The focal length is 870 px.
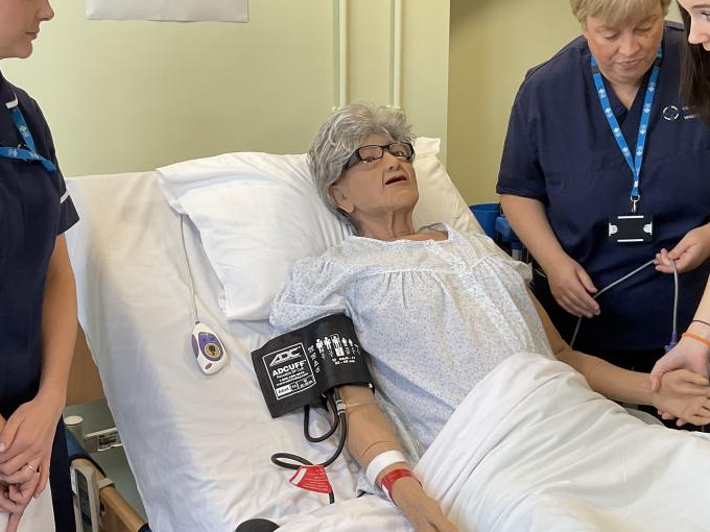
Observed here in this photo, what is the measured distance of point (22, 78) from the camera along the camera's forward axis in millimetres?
2172

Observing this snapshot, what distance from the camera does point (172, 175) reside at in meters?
2.03

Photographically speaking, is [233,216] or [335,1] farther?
[335,1]

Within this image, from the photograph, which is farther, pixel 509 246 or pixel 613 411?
pixel 509 246

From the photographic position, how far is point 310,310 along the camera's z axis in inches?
68.9

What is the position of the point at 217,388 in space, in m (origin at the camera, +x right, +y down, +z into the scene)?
(-0.27, 0.24, 1.73)

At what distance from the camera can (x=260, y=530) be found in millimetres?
1391

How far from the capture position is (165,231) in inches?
78.6

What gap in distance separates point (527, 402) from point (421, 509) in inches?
10.4

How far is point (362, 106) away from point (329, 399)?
2.26 ft

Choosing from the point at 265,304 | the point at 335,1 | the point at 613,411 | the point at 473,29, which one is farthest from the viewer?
the point at 473,29

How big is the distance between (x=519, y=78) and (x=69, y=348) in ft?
7.96

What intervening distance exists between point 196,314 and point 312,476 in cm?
47

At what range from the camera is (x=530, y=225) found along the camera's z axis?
2.06 metres

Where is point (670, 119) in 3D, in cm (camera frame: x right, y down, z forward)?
(69, -32, 188)

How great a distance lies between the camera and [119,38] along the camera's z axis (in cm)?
228

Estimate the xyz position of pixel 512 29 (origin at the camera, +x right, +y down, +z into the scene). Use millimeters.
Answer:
(607, -913, 3364)

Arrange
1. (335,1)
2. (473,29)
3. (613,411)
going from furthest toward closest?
(473,29) → (335,1) → (613,411)

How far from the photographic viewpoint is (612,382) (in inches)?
72.3

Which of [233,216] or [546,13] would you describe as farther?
[546,13]

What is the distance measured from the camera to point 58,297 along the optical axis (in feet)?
5.00

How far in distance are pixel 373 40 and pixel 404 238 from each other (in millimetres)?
979

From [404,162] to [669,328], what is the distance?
2.34 ft
